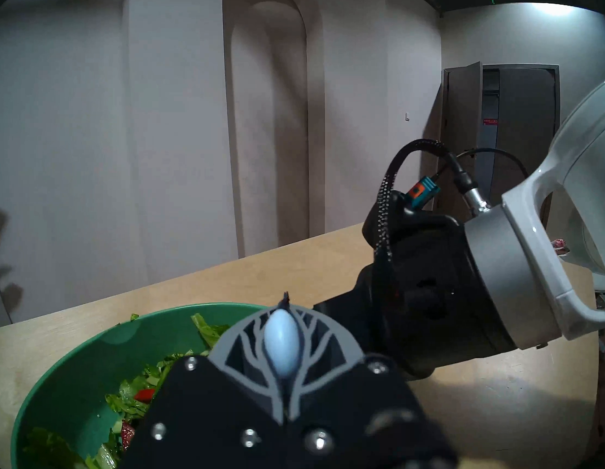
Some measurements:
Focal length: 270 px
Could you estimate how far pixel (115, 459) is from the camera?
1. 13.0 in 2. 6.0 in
2

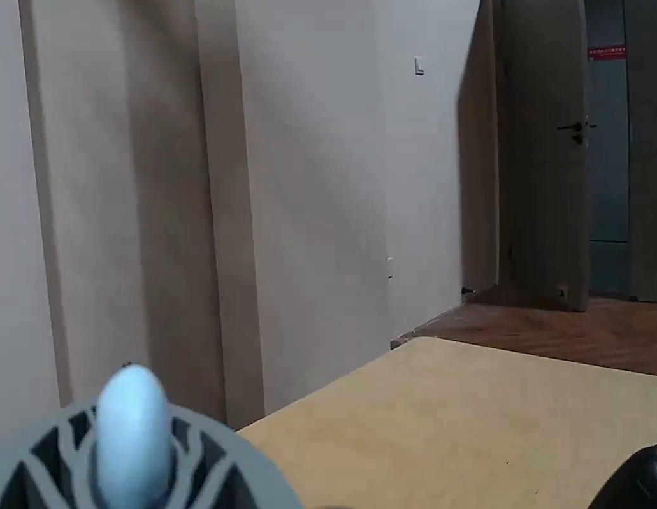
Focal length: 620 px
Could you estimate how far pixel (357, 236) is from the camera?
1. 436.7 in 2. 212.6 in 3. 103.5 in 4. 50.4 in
3

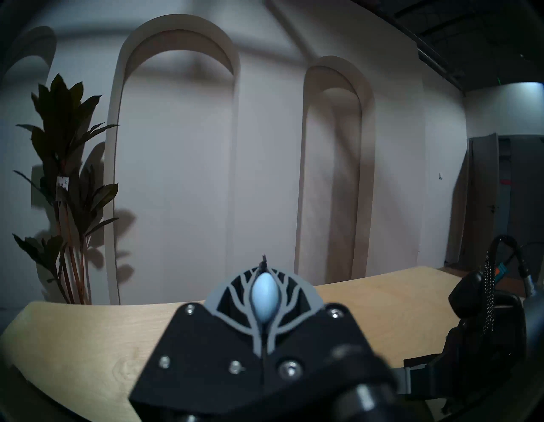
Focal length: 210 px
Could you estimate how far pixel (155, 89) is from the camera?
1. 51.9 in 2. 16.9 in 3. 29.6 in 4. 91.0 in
1

